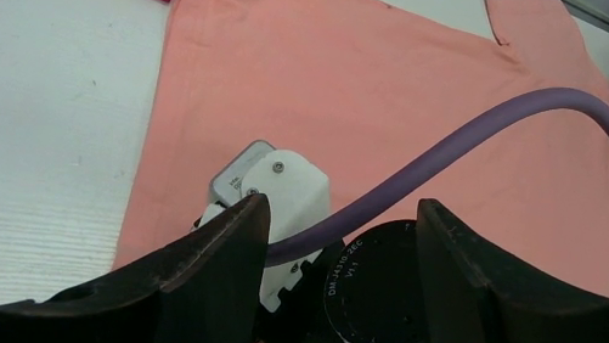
Operator: In this image, is the salmon-orange cotton t-shirt at (283,56) less than 43 centimetres from the tips of the fingers? True or false?
Robot: True.
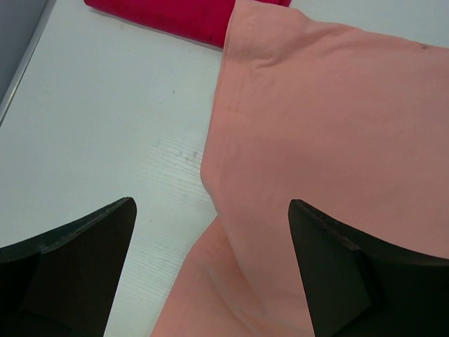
Operator: In this image, is the salmon cloth at (331,111) less than 40 centimetres from the tips of the fingers? True or false?
Robot: True.
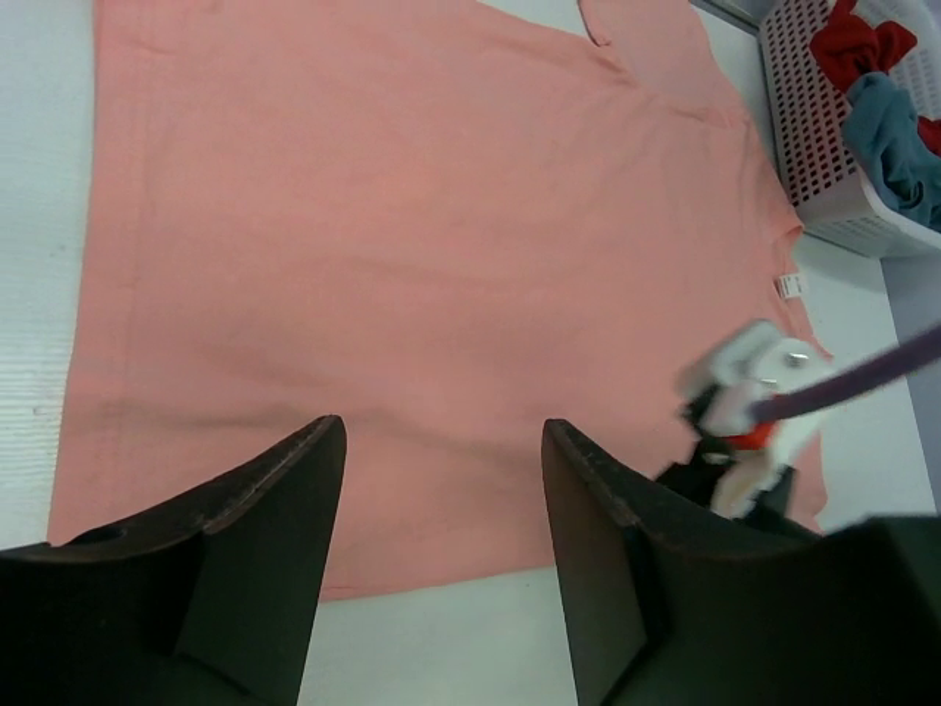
Operator: In this image, is the salmon-orange cotton t-shirt at (449,224) less than 42 centimetres from the tips of the fingers? True or false?
Robot: True.
